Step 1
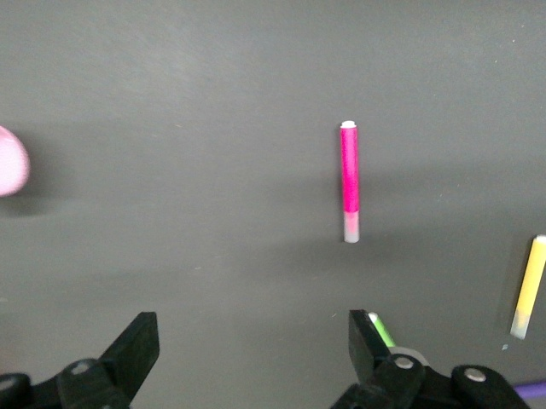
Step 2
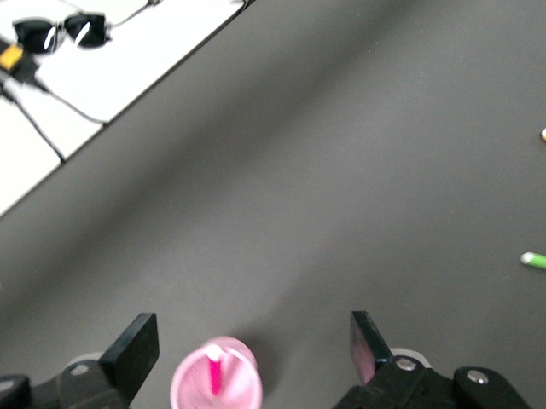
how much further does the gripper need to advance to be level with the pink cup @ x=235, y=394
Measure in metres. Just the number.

0.22

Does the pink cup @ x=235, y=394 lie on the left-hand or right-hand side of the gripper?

left

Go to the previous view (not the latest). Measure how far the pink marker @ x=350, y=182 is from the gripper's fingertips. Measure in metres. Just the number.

0.23

